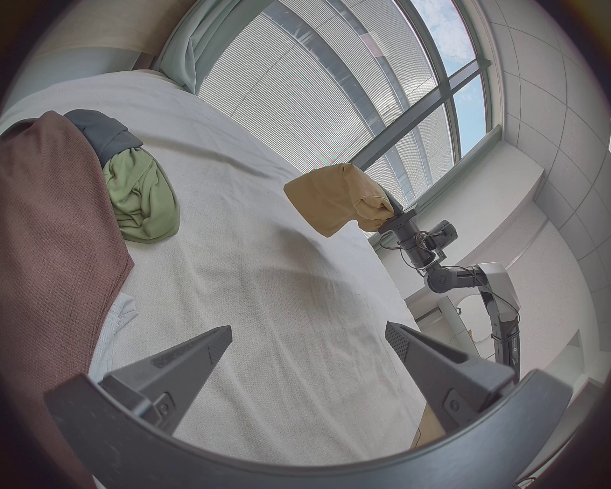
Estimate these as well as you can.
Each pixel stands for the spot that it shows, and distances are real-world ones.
the spot at (198, 330) → the spot at (355, 139) length - 1.533 meters.
proximity winner the spot at (198, 330) vs the spot at (327, 198) - The spot at (198, 330).
estimated depth of the spot at (232, 135) - 0.567 meters.
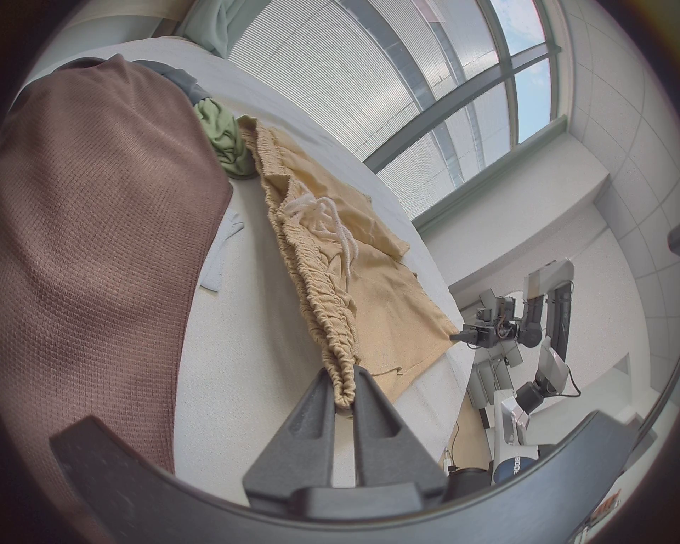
the spot at (366, 125) → the spot at (237, 291) length - 1.481 meters.
proximity winner the spot at (498, 199) vs the spot at (366, 125) - The spot at (366, 125).
estimated depth of the spot at (484, 351) - 2.008 meters.
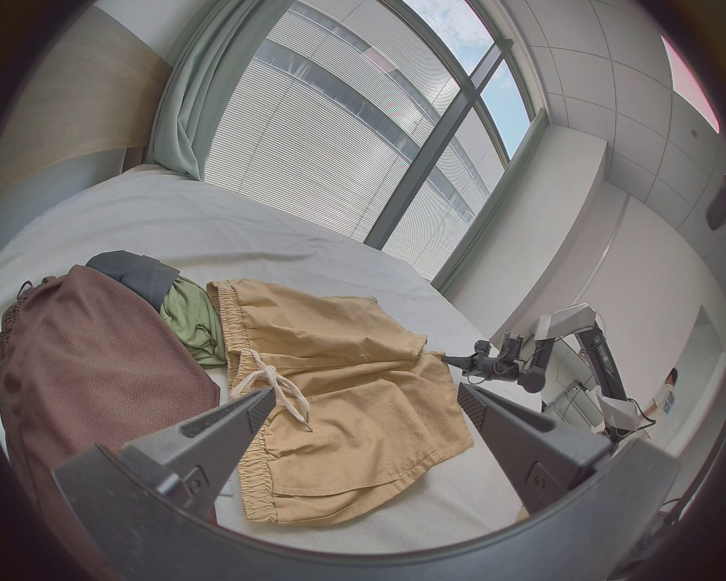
the spot at (328, 175) → the spot at (446, 257) length - 1.524 meters.
proximity winner the spot at (333, 249) vs the spot at (446, 257) - The spot at (333, 249).
estimated depth of the spot at (328, 175) - 1.119 meters.
